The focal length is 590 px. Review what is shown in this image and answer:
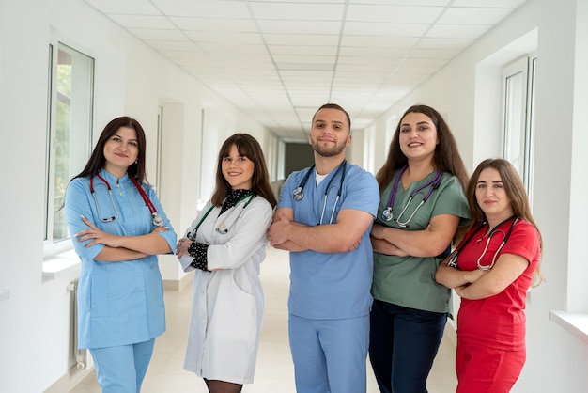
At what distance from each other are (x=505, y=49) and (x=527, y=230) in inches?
98.4

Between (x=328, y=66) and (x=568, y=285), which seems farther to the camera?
(x=328, y=66)

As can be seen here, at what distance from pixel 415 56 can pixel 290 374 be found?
3.18 meters

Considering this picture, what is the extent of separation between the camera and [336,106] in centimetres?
250

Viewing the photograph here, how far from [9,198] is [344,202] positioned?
1.70m

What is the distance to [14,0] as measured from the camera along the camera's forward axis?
2.89m

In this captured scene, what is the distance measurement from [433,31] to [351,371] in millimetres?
3104

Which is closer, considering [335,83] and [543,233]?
[543,233]

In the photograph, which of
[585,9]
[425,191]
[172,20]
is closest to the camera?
[425,191]

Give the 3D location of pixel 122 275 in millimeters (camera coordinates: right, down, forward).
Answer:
(-712, 330, 2432)

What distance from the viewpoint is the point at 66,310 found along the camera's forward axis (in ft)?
12.1

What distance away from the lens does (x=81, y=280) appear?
8.05 feet

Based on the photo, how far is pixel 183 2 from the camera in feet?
12.9

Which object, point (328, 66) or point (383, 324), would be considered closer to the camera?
point (383, 324)

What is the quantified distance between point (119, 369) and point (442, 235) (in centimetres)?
141

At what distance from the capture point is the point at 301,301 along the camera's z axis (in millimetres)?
2418

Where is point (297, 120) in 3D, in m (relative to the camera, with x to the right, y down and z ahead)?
(0.08, -1.84, 14.27)

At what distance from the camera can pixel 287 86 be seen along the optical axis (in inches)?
319

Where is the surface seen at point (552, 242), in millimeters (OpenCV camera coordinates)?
(1420, 250, 3213)

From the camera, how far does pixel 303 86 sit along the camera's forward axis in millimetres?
7957

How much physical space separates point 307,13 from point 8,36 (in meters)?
2.00

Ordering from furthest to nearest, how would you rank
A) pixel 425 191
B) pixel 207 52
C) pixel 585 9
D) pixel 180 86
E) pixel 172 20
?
pixel 180 86
pixel 207 52
pixel 172 20
pixel 585 9
pixel 425 191

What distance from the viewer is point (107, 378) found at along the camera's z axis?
2363 mm
